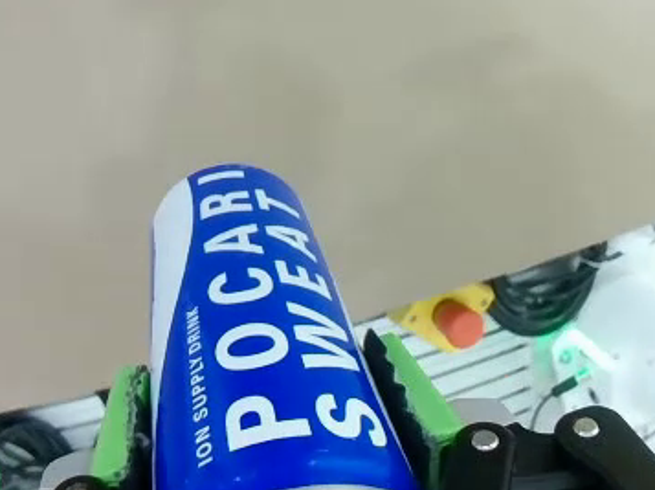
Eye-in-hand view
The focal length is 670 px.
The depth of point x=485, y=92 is 19.3 inches.
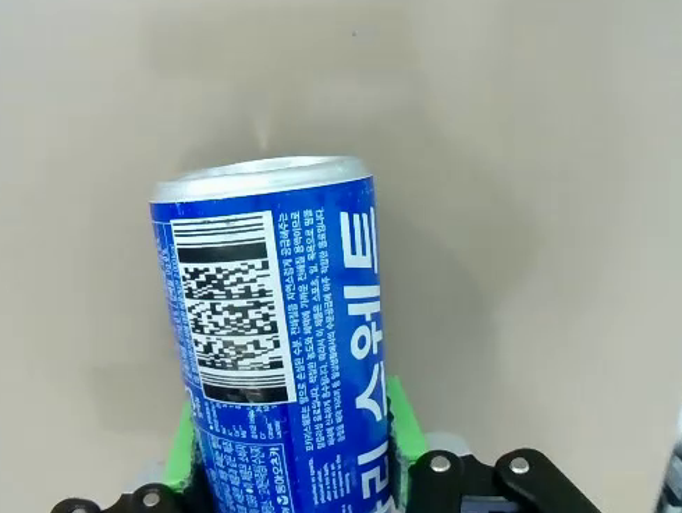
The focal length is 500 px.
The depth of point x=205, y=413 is 4.3 inches.
